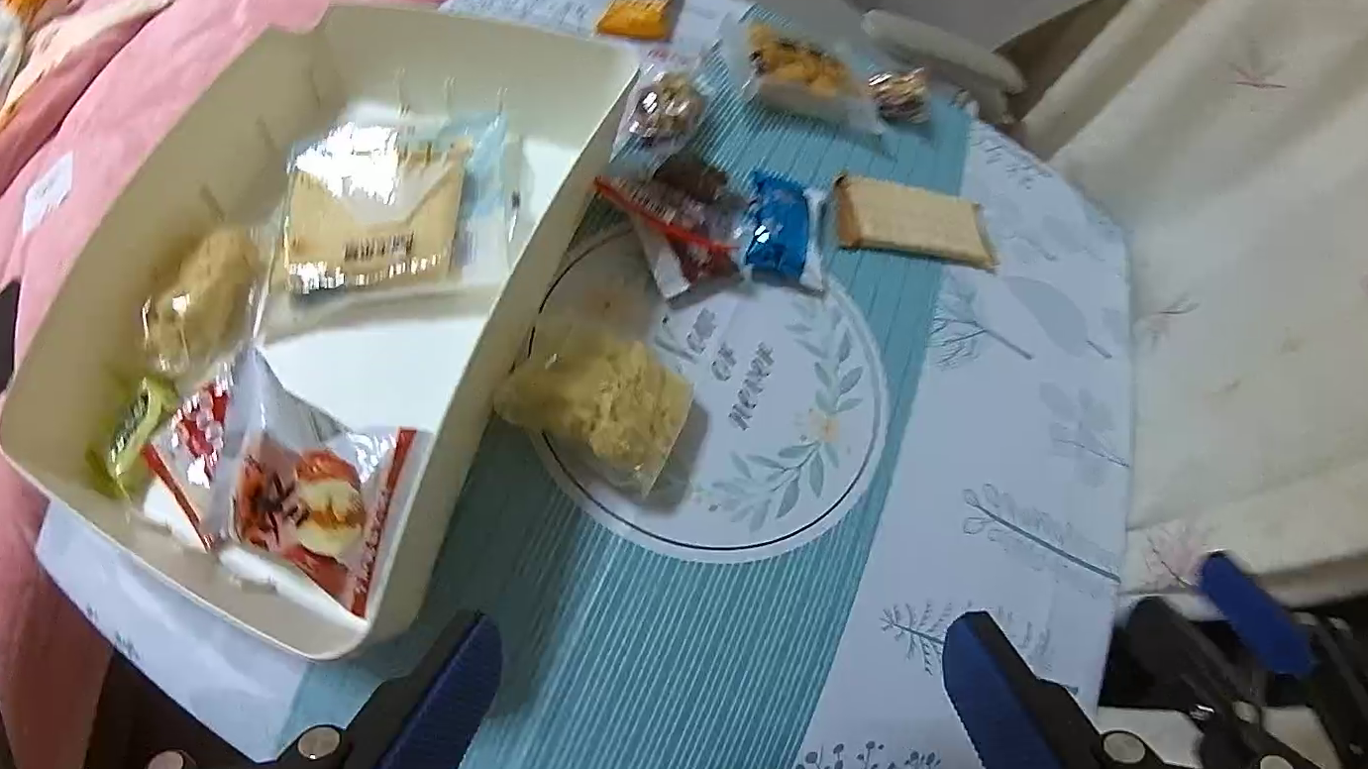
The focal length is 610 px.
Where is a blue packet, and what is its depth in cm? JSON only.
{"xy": [778, 229], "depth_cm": 34.2}
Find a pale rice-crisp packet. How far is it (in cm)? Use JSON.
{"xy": [600, 401], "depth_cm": 26.2}
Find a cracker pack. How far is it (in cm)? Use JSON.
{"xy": [372, 219], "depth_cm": 26.9}
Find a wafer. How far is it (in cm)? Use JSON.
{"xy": [911, 219], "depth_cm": 38.4}
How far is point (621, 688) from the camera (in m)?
0.26
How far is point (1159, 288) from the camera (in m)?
0.43
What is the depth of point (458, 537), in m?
0.26
